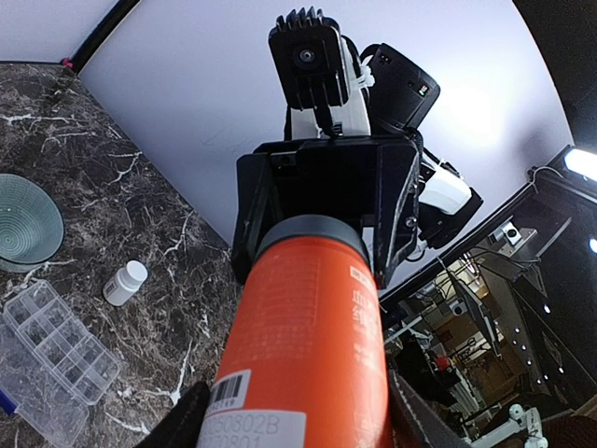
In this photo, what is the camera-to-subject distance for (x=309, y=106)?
0.17 metres

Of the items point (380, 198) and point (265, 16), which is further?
point (265, 16)

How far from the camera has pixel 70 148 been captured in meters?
0.43

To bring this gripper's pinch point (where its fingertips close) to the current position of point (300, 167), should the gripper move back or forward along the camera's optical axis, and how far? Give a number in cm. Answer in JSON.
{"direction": "forward", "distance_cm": 9.9}

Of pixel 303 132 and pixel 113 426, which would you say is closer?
pixel 303 132

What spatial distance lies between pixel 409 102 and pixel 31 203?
0.39m

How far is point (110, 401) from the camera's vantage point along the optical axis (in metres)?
0.26

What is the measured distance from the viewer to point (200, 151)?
713 mm

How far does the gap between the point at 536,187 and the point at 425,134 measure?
0.37 metres

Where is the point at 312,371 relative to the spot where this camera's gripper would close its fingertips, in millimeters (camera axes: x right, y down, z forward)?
(3, -20, -24)

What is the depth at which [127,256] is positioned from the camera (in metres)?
0.42

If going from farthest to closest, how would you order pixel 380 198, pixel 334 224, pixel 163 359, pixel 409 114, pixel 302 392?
1. pixel 163 359
2. pixel 409 114
3. pixel 380 198
4. pixel 334 224
5. pixel 302 392

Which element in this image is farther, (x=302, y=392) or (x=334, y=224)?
(x=334, y=224)

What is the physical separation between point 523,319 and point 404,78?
19.408 feet

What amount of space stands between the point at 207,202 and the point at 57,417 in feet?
1.99

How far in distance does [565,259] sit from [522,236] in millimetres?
3875

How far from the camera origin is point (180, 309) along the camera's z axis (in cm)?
44.6

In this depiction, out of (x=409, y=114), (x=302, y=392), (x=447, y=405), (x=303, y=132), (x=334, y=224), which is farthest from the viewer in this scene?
(x=447, y=405)

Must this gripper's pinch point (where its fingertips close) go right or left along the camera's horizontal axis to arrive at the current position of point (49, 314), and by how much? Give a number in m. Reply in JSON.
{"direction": "left", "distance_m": 0.254}

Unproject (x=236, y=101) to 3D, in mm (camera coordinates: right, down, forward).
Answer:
(-120, -275, 670)

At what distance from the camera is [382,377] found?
0.258 ft

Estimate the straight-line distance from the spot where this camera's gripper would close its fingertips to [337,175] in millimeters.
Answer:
131

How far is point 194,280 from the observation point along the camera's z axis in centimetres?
52.1

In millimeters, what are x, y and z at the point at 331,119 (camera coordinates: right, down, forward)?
(25, -64, 186)

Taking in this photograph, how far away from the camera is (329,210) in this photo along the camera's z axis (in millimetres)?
205

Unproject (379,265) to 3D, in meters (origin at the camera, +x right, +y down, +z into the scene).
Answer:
(0.037, 0.017, 0.129)

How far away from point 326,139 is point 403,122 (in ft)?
0.29
